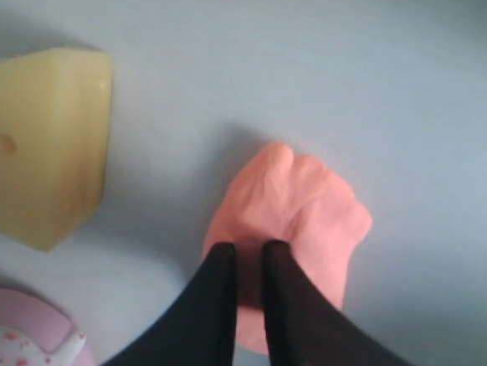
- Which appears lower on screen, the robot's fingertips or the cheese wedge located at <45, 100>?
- the robot's fingertips
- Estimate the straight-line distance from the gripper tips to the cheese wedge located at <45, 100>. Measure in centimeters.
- 7.3 cm
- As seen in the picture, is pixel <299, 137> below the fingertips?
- no
